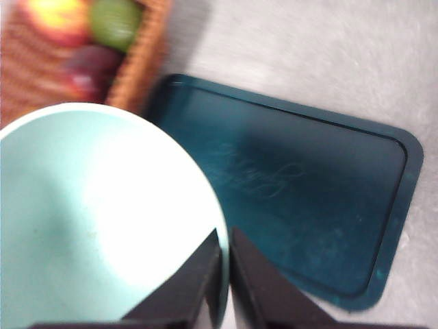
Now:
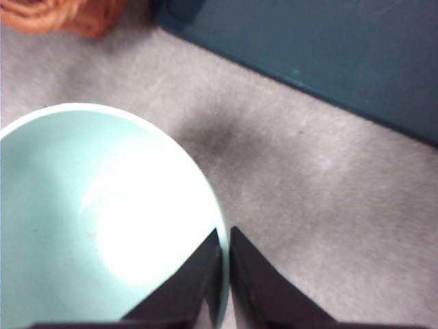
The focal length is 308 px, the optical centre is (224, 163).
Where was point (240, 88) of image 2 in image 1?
hidden
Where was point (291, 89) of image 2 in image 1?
hidden
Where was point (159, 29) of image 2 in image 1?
hidden
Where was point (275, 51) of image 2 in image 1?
hidden
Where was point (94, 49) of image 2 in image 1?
hidden
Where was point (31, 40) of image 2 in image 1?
hidden
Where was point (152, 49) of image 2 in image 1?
hidden
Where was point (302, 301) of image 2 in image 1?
on the gripper
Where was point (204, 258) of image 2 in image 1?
on the gripper
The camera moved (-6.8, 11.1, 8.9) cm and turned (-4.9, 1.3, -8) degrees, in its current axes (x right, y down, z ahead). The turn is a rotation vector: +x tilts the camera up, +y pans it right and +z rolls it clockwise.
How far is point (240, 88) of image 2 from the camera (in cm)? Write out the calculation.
In image 1: hidden, so can't triangulate
Depth ~ 21.4 cm
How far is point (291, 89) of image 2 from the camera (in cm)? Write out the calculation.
In image 1: hidden, so can't triangulate
Depth ~ 20.7 cm
